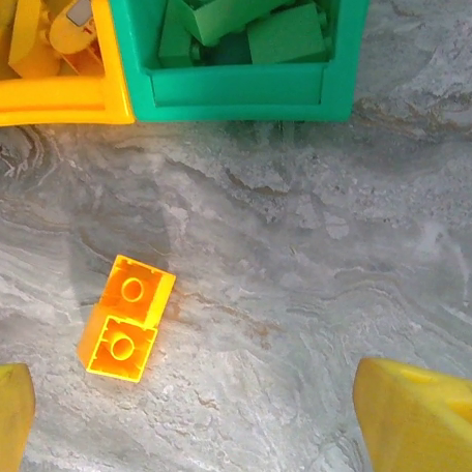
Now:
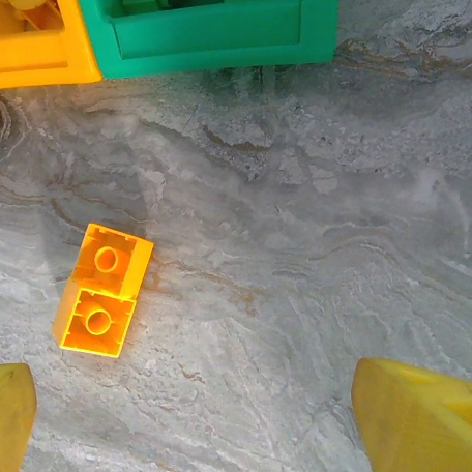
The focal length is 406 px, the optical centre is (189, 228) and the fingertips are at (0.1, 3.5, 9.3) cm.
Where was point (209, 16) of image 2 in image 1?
[238, 74]
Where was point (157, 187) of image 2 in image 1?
[181, 223]
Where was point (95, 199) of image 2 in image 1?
[121, 230]
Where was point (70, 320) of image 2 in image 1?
[97, 345]
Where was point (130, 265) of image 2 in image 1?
[155, 297]
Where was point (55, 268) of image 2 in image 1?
[80, 293]
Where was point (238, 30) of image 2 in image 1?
[265, 89]
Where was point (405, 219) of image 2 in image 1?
[410, 267]
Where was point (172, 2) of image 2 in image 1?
[203, 57]
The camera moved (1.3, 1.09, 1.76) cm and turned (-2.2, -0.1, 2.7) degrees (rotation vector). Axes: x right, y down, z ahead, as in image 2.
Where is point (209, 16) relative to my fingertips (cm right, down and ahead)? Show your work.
Match in image 1: (238, 74)
Lens distortion: small
With the camera's turn undone = (238, 74) rotated by (2.2, 0.1, -2.7) degrees = (232, 54)
Shift in y = 54 - 16 = 38 px
Pixels from centre = 54 - 228 = -174 px
Depth = (focal length * move down - pixels from centre * move ahead) / shift = (406 * 1.09 - (-174) * 1.76) / 38 = (442.54 - (-306.24)) / 38 = 748.78 / 38 = 19.7 cm
Right of the camera = (x - centre x) * depth / focal length = (209 - 189) * 19.7 / 406 = 1.0 cm
Down from the camera = (y - centre y) * depth / focal length = (16 - 228) * 19.7 / 406 = -10.3 cm
From the fingertips = (right, down, depth) - fingertips = (1.0, -10.3, 19.7) - (0.1, 3.5, 9.3) = (0.9, -13.8, 10.4) cm
Between the fingers? no
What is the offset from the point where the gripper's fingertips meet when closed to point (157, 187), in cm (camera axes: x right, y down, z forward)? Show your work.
Match in image 1: (181, 223)
Lens distortion: small
With the camera's turn undone = (181, 223) rotated by (2.2, 0.1, -2.7) degrees = (181, 208)
Shift in x = 181 - 157 = 24 px
Pixels from centre = 181 - 189 = -8 px
Depth = (focal length * move right - pixels from centre * move ahead) / shift = (406 * 1.3 - (-8) * 1.76) / 24 = (527.8 - (-14.08)) / 24 = 541.88 / 24 = 22.6 cm
Right of the camera = (x - centre x) * depth / focal length = (157 - 189) * 22.6 / 406 = -1.8 cm
Down from the camera = (y - centre y) * depth / focal length = (187 - 228) * 22.6 / 406 = -2.3 cm
From the fingertips = (right, down, depth) - fingertips = (-1.8, -2.3, 22.6) - (0.1, 3.5, 9.3) = (-1.9, -5.8, 13.3) cm
Between the fingers? no
